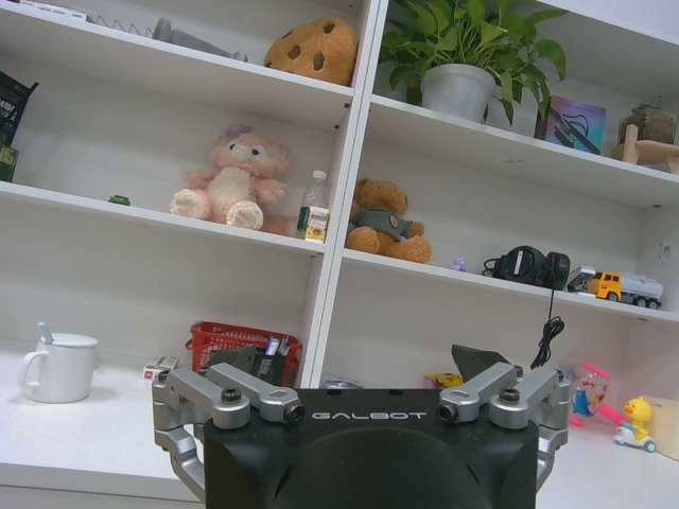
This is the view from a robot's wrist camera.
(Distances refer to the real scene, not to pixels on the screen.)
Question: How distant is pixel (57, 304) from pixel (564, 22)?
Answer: They're about 143.5 cm apart.

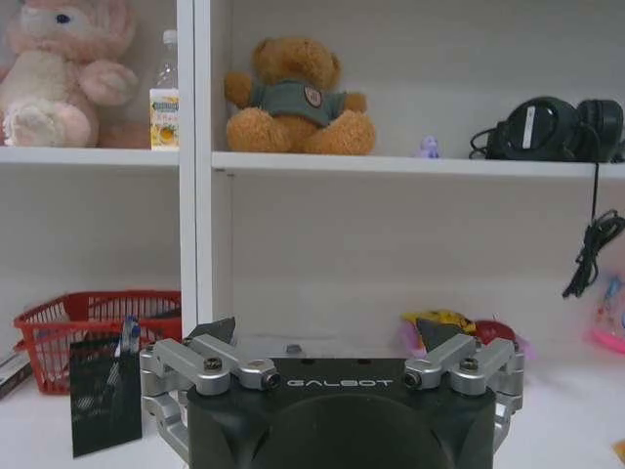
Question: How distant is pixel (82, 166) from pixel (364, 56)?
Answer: They're about 50.4 cm apart.

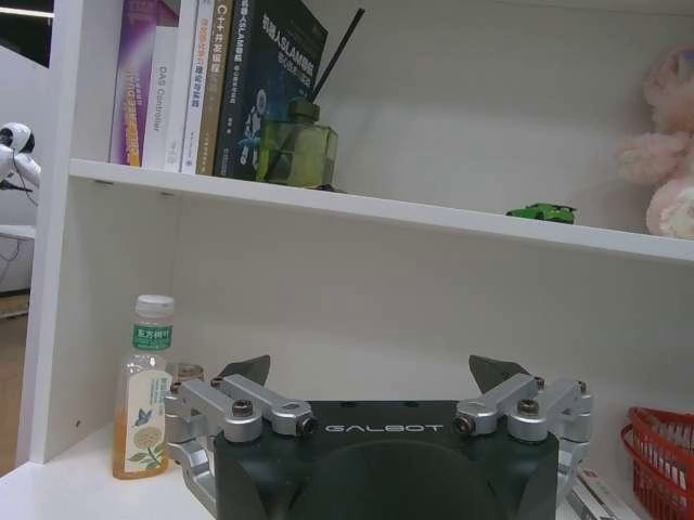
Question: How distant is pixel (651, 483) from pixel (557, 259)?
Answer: They're about 31.1 cm apart.

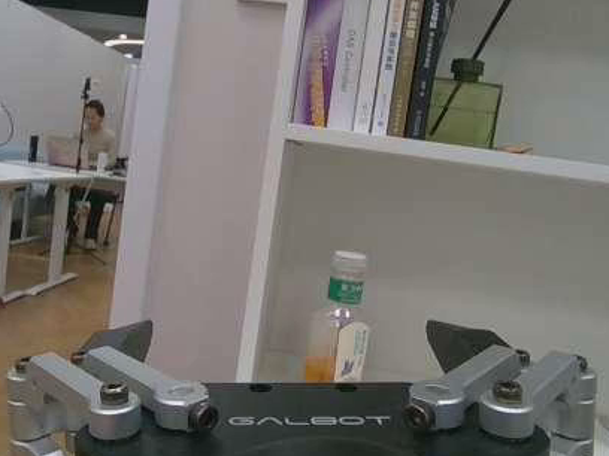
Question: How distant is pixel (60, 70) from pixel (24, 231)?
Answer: They're about 183.5 cm apart.

